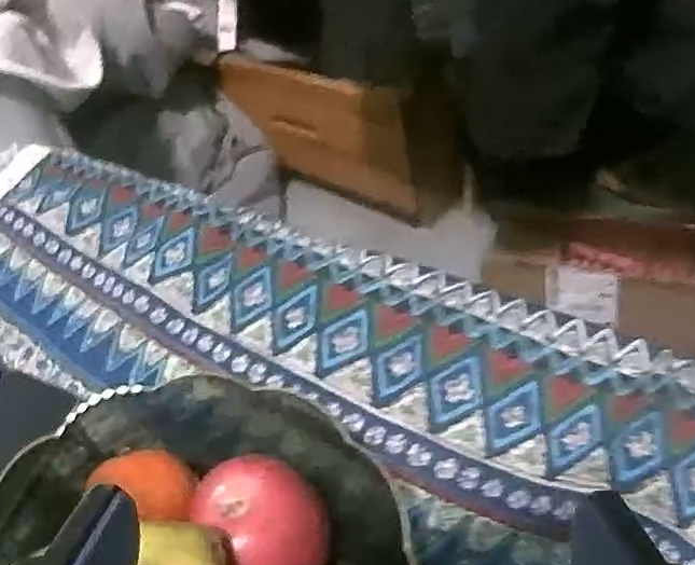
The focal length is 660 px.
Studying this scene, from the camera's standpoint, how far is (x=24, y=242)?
48.8 centimetres

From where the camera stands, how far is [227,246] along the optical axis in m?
0.448

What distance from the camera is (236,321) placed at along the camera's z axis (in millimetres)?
416

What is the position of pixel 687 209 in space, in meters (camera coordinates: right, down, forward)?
(0.394, -0.089, 0.699)

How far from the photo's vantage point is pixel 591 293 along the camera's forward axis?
0.642m

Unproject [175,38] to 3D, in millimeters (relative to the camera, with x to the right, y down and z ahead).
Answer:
(-225, -322, 813)

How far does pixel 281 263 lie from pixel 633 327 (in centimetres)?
39.1

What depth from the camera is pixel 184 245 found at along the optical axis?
0.448 metres

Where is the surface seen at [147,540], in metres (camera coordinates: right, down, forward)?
(-0.078, 0.098, 0.234)

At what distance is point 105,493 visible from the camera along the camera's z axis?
105mm

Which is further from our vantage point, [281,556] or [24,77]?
[24,77]

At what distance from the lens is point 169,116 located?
0.892 m

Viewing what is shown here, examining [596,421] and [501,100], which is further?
[501,100]

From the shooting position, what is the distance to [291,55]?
930 millimetres

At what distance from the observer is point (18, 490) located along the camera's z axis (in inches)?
12.94

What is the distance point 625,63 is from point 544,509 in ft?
1.363

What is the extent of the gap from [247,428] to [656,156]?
0.626 meters

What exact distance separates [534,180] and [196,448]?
570 mm

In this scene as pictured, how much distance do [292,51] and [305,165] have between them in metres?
0.173

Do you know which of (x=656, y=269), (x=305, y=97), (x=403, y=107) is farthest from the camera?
(x=305, y=97)

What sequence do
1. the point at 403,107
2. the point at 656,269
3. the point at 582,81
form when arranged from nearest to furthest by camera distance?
the point at 582,81, the point at 656,269, the point at 403,107

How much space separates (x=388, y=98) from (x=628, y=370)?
53.9cm
